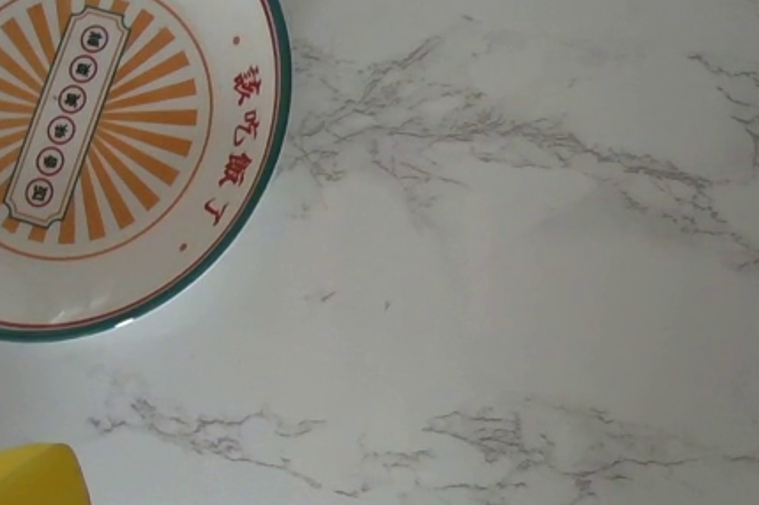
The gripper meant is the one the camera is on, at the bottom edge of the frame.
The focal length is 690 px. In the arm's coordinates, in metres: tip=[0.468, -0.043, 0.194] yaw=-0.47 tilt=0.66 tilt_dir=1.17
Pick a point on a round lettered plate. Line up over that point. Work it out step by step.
Round lettered plate: at (78, 62)
Where the gripper would land: (459, 411)
Gap right in the image ≈ -0.166 m
Gap up in the image ≈ 0.146 m
Image right, in the arm's axes = (cos(yaw), sin(yaw)) = (cos(-0.47), sin(-0.47)) = (0.892, -0.453)
Image up, in the arm's axes = (-sin(yaw), cos(yaw)) = (0.453, 0.892)
Move = gap right × image right + gap up × image up = -0.166 × (0.892, -0.453) + 0.146 × (0.453, 0.892) = (-0.082, 0.205) m
New position = tip + move = (0.468, -0.043) + (-0.082, 0.205) = (0.386, 0.162) m
Length of the move = √((-0.082)² + 0.205²) = 0.221 m
Lined up before the move (within 0.02 m)? 0.221 ≥ 0.02, so no
